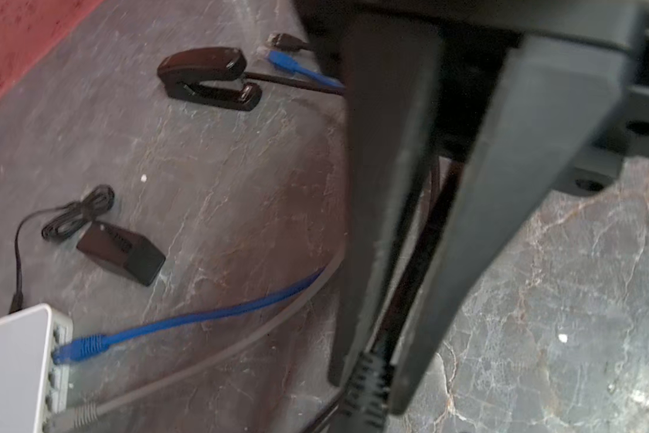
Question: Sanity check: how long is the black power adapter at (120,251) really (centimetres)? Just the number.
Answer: 5.8

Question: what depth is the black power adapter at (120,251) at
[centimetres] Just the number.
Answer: 28.0

